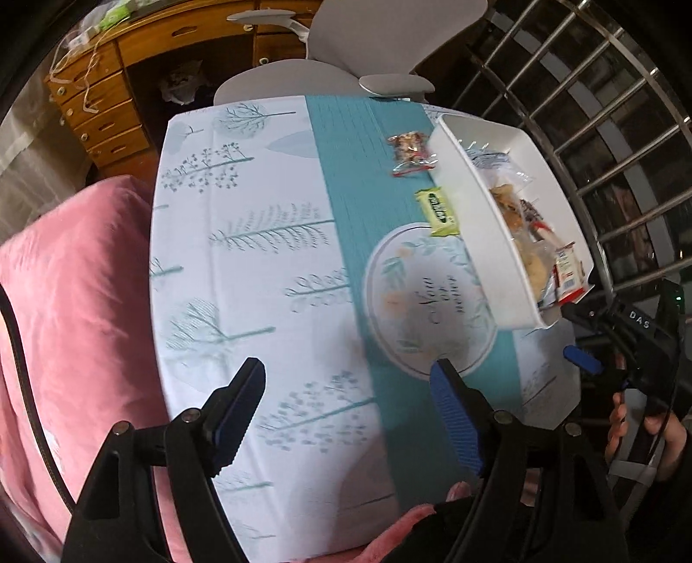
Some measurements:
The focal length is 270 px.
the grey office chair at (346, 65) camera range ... 63.5cm
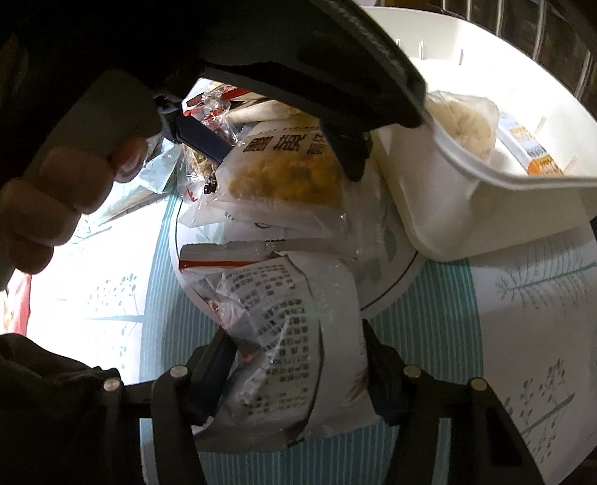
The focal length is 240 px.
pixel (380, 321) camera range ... 12.1cm
